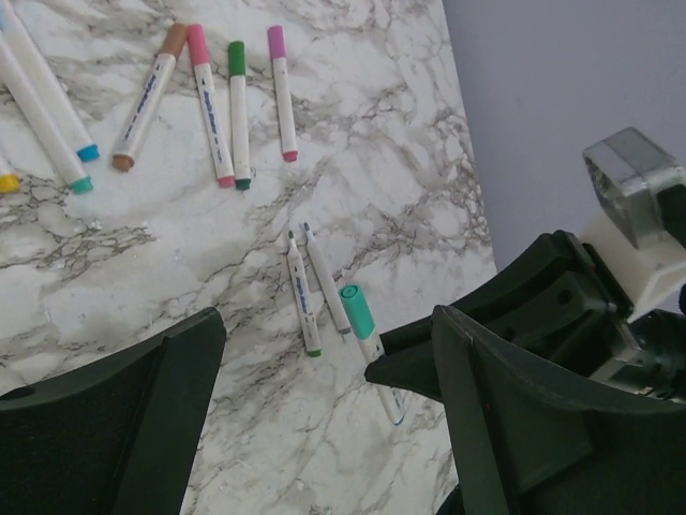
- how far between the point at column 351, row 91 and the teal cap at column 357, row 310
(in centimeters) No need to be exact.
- 33 centimeters
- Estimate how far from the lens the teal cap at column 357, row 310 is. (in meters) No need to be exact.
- 0.21 meters
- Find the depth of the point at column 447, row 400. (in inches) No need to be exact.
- 5 inches
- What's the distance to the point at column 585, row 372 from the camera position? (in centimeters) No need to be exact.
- 20 centimeters
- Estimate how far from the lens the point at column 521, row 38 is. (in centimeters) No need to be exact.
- 65 centimeters
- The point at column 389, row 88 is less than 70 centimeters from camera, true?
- Yes
